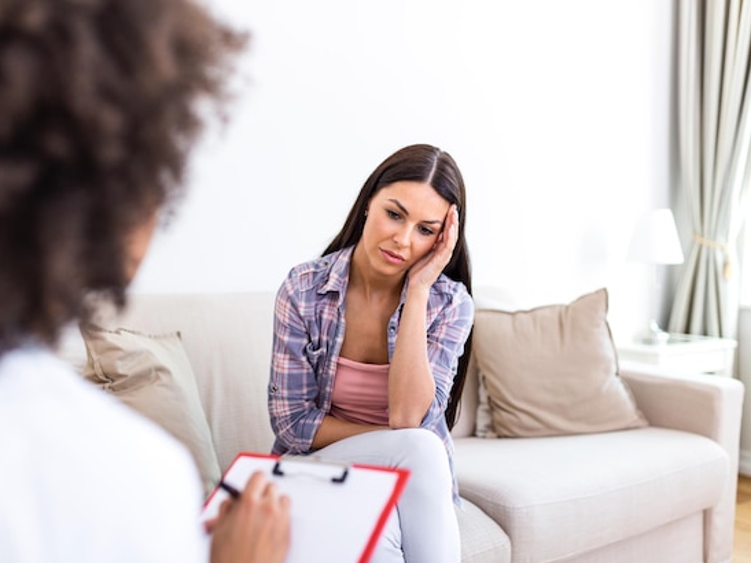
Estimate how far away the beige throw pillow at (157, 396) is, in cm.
168.4
